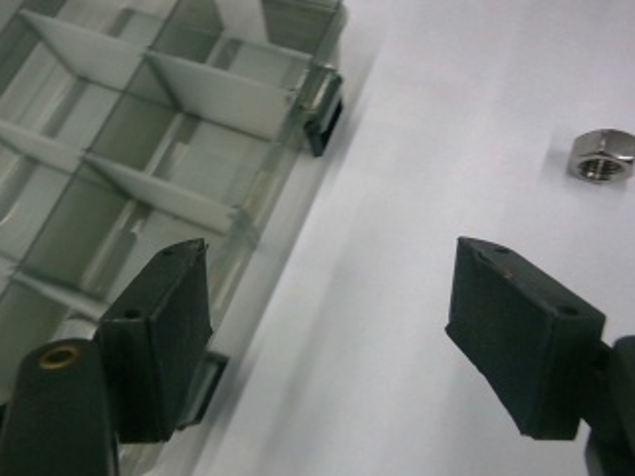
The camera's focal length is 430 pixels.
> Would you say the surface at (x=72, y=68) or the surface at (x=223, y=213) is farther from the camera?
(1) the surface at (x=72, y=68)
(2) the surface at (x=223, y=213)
(1)
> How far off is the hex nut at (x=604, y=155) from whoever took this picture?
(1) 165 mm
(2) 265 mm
(1)
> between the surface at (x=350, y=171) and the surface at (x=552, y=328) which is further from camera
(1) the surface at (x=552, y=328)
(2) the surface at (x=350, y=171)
(2)
